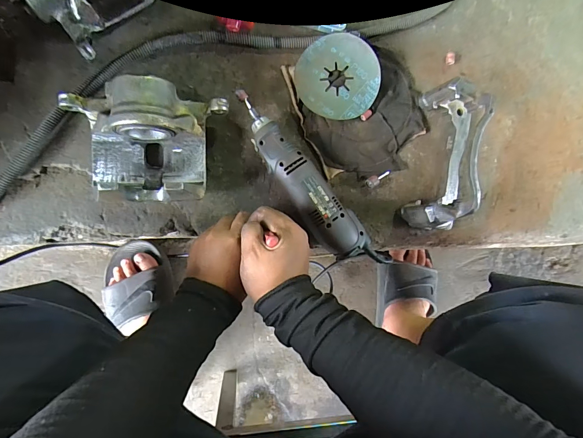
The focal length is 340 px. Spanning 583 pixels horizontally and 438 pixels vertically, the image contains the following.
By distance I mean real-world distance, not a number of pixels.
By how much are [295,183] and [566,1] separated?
1.738 ft

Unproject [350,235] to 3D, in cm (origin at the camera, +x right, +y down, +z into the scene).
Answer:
(7.2, 2.0, 41.6)

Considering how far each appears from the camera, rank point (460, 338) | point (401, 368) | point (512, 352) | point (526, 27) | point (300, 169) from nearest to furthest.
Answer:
1. point (401, 368)
2. point (512, 352)
3. point (460, 338)
4. point (300, 169)
5. point (526, 27)

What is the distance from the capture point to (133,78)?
0.345 meters

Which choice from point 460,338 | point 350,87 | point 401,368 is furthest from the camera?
point 350,87

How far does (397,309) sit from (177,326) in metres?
0.435

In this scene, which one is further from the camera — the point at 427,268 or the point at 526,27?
the point at 427,268

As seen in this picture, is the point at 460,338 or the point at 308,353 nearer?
the point at 308,353

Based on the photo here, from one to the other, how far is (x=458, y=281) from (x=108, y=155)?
2.254 feet

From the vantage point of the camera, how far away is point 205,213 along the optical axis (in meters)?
0.425

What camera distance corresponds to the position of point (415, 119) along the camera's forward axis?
470 mm

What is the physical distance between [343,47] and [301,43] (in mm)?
55

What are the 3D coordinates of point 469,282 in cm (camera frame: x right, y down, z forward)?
(38.1, 13.6, 73.2)

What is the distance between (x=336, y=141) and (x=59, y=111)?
0.331 meters

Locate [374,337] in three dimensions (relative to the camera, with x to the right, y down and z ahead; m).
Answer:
(0.065, 0.093, 0.268)

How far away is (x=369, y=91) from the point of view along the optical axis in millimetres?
450

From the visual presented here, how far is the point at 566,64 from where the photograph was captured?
0.519 m

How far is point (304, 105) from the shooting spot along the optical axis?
1.470 ft

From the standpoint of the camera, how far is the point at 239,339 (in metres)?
0.654

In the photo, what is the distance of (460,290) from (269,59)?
0.599 m

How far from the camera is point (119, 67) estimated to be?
1.356 ft

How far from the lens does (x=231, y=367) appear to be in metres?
0.646

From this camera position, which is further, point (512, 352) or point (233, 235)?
point (233, 235)
